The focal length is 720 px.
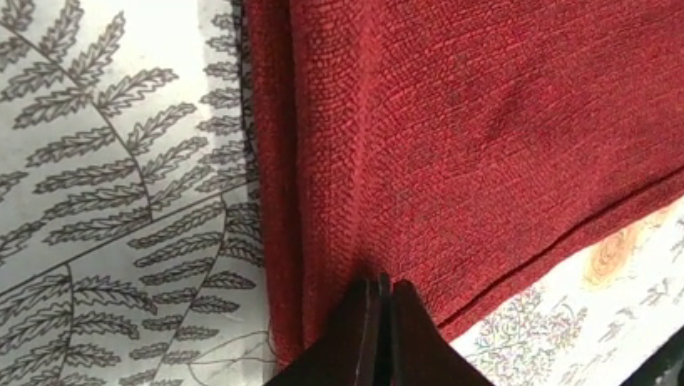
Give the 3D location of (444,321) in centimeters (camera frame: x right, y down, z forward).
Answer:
(2.5, 3.1, 17.4)

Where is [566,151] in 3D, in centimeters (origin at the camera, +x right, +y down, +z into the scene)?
(5.8, -1.1, 18.1)

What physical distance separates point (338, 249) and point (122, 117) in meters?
0.046

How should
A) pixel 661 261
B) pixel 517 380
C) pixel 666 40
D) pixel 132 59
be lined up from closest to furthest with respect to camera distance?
pixel 132 59 → pixel 666 40 → pixel 517 380 → pixel 661 261

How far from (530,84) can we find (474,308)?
5.8cm

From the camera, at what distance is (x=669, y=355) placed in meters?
0.395

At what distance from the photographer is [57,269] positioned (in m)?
0.101

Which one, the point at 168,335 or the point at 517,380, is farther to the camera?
the point at 517,380

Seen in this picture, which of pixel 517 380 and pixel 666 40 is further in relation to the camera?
pixel 517 380

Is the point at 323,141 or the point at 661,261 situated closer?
the point at 323,141

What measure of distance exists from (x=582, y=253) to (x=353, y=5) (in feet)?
0.509

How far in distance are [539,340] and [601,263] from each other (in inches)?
1.43

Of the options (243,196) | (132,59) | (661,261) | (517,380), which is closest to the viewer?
(132,59)

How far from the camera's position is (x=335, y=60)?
0.108 m

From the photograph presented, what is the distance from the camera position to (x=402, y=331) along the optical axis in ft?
0.357

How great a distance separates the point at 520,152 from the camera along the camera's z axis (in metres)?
0.166

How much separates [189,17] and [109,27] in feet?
0.037

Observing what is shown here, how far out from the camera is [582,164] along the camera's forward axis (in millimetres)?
192

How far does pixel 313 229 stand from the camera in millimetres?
121

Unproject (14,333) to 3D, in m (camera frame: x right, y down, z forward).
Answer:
(-0.044, 0.019, 0.100)

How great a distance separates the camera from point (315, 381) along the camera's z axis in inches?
3.51

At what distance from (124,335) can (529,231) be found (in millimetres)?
111

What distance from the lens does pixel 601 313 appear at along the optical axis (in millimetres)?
272
